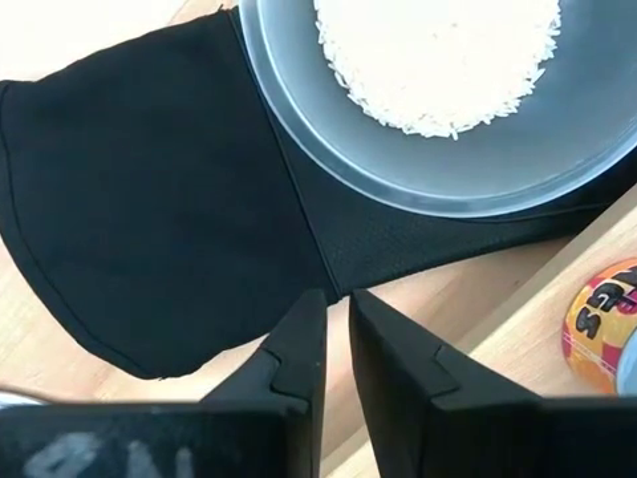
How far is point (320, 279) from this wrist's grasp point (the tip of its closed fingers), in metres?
0.099

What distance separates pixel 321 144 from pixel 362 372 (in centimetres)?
8.6

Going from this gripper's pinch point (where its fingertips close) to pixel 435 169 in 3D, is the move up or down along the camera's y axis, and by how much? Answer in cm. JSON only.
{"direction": "up", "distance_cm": 4.6}

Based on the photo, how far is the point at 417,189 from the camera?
0.159 meters

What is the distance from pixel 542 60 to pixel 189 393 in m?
0.237

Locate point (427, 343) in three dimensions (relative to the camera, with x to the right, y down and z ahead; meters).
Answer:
(0.019, 0.018, 0.074)

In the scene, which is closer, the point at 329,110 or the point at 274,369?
the point at 274,369

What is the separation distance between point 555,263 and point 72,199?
214 mm

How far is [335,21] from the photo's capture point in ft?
0.567

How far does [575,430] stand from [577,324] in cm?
16.7

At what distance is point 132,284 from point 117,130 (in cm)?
6.9

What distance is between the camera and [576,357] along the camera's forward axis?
18.0 centimetres

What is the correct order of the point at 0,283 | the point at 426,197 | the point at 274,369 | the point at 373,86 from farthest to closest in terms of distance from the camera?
the point at 0,283, the point at 373,86, the point at 426,197, the point at 274,369

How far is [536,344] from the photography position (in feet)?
0.621

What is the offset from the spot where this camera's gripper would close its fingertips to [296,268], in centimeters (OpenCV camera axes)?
(-1.6, -0.4, 9.7)

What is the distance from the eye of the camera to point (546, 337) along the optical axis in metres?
0.189

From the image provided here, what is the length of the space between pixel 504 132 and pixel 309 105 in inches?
3.29

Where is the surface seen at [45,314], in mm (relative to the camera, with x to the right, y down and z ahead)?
(-146, 40, 222)

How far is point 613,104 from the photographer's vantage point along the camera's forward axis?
0.521 ft

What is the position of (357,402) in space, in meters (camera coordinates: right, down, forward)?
(0.021, 0.091, 0.241)

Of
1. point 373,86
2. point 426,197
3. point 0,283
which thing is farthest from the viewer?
point 0,283

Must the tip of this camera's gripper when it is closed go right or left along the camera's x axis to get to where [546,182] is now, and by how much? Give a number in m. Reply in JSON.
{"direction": "right", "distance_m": 0.076}

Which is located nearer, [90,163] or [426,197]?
[426,197]

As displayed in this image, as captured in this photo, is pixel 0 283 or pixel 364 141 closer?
pixel 364 141

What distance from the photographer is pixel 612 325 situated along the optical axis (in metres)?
0.162

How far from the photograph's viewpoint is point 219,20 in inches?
7.19

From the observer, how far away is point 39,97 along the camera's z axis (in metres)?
0.179
